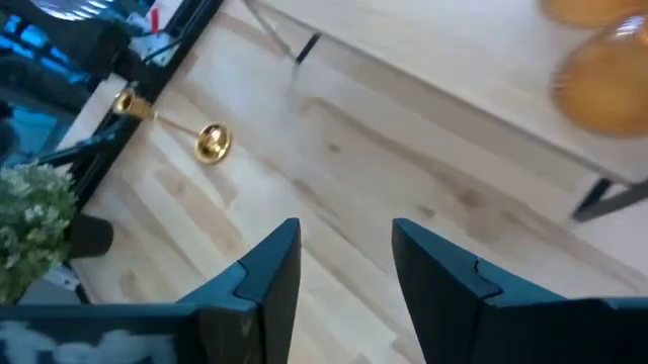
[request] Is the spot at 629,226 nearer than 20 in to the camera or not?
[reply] Yep.
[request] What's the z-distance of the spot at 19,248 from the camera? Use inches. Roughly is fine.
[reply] The spot at 19,248 is at a depth of 17 in.
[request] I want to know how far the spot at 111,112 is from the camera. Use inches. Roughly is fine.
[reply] The distance from the camera to the spot at 111,112 is 25 in.
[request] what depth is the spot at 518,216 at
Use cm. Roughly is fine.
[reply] The camera is separated from the spot at 518,216 by 33 cm.
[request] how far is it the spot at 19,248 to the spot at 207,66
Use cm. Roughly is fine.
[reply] As the crow flies, the spot at 19,248 to the spot at 207,66 is 38 cm.
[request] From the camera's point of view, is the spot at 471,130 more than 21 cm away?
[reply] Yep.
